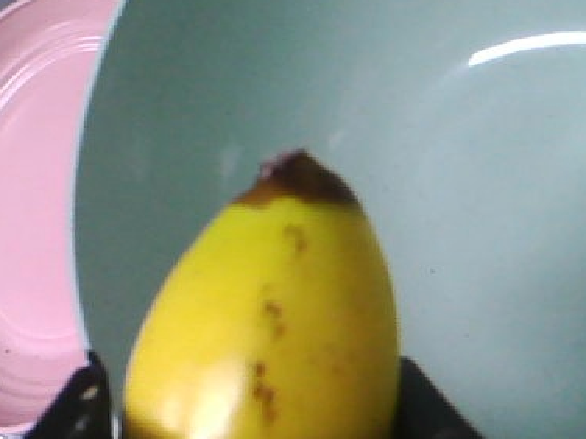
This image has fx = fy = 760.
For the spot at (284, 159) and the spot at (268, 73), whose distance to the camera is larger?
The spot at (268, 73)
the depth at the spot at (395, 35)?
Roughly 24.2 centimetres
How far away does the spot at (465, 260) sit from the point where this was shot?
Roughly 23.4 centimetres
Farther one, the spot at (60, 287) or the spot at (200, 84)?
The spot at (60, 287)
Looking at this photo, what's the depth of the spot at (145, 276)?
Roughly 21.7 centimetres
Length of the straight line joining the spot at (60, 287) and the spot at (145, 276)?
Roughly 13.5 centimetres
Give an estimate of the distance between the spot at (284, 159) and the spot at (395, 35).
Roughly 14.8 centimetres
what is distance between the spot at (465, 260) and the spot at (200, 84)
Roughly 9.7 centimetres
